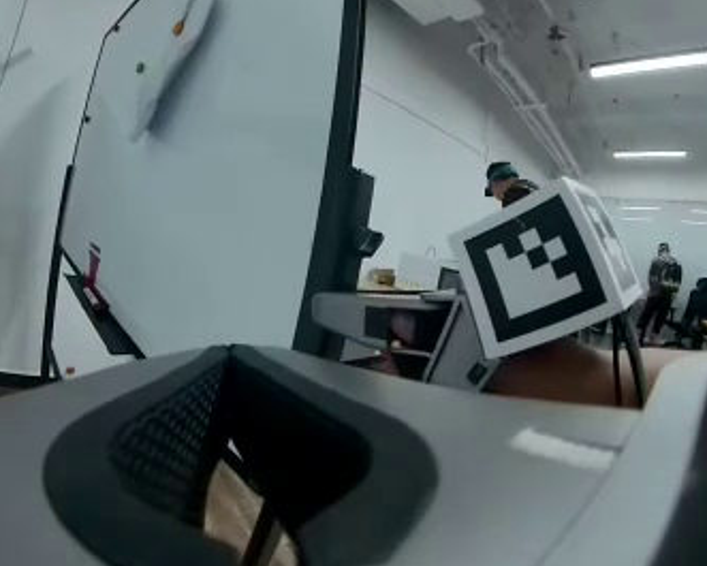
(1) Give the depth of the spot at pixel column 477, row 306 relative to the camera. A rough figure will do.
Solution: Roughly 18 centimetres from the viewpoint.
